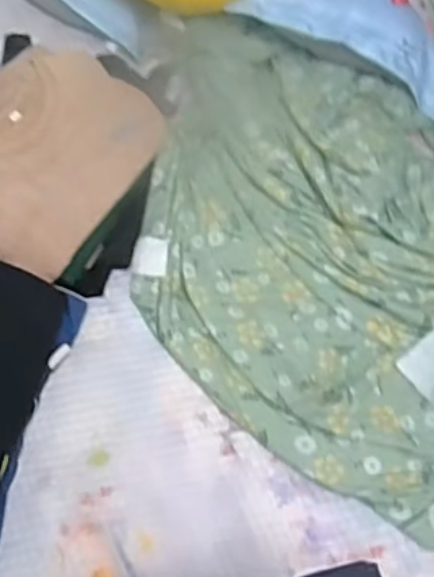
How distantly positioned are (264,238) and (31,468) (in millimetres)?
498

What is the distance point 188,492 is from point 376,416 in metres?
0.28

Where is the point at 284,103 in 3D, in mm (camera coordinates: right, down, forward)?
(110, -313, 1293)

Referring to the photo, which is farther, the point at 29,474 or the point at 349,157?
the point at 349,157

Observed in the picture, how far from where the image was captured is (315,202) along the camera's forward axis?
1.22 metres

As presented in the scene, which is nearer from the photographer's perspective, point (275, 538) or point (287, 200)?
point (275, 538)

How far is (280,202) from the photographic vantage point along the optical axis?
1.22 m

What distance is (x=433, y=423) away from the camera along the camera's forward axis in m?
1.11

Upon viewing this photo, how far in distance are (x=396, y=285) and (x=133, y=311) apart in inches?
15.50

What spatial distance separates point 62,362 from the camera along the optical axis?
1086 millimetres

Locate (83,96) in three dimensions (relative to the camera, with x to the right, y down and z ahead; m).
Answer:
(-0.210, -0.302, 1.163)

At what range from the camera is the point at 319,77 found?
4.326 feet

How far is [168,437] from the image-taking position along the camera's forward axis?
3.483ft

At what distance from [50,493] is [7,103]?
0.58 meters

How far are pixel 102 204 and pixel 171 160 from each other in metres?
0.16

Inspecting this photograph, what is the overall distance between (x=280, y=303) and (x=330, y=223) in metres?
0.15

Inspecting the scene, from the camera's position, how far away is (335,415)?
1063mm

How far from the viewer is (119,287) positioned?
3.799 feet

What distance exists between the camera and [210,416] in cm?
108.2

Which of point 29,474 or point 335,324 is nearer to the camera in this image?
point 29,474

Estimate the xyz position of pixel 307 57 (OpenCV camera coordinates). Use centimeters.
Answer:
(15.3, -40.2, 133.5)
